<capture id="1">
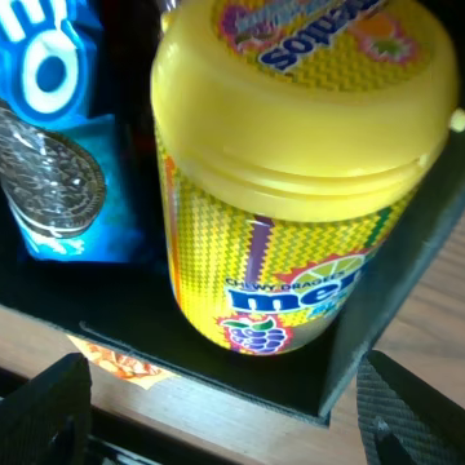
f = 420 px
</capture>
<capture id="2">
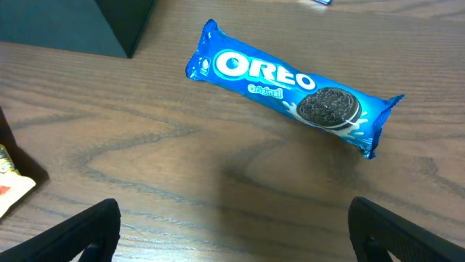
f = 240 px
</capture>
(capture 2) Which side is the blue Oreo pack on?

right

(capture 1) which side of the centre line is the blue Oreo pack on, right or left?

left

